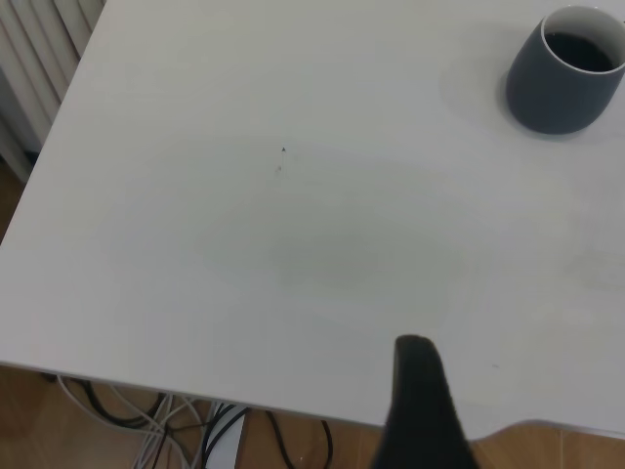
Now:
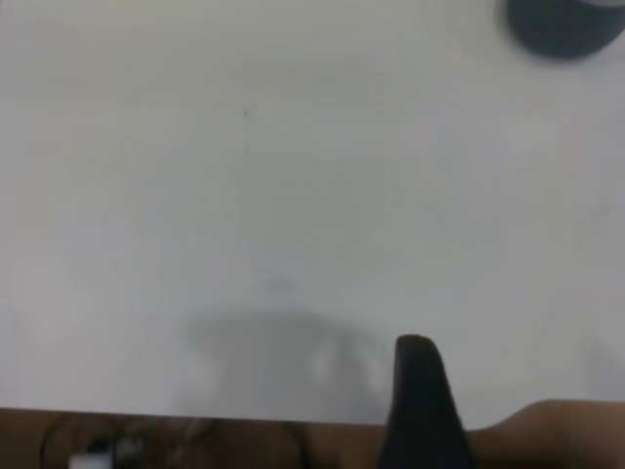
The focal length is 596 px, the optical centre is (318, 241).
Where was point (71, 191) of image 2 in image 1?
[119, 187]
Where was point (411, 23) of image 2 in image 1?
[426, 97]
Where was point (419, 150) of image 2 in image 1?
[426, 191]
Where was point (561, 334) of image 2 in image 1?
[549, 360]
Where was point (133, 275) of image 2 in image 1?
[159, 261]
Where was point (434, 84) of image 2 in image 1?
[442, 142]
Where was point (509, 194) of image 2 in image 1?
[504, 235]
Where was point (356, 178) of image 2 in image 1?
[370, 206]
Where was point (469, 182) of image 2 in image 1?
[469, 220]
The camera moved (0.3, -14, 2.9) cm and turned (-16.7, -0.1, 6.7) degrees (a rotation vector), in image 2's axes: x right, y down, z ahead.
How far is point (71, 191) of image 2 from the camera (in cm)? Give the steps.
In image 1: (119, 187)
Lens distortion: small
Without the rotation = (119, 187) rotated by (16.7, 0.1, -6.7) degrees = (91, 28)
Shift in y = 28 - 191 = -163 px
Pixels from centre = 28 - 241 = -213 px
Depth = (focal length * move down - pixels from centre * move ahead) / shift = (596 * (-14) - (-213) * 2.9) / (-163) = (-8344 - (-617.7)) / (-163) = -7726.3 / (-163) = 47.4 cm
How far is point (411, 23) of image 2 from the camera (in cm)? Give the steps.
In image 1: (426, 97)
Lens distortion: small
Without the rotation = (426, 97) rotated by (16.7, 0.1, -6.7) degrees = (410, -121)
Shift in y = -121 - 23 = -144 px
Pixels from centre = -121 - 241 = -362 px
Depth = (focal length * move down - pixels from centre * move ahead) / shift = (596 * (-14) - (-362) * 2.9) / (-144) = (-8344 - (-1049.8)) / (-144) = -7294.2 / (-144) = 50.7 cm
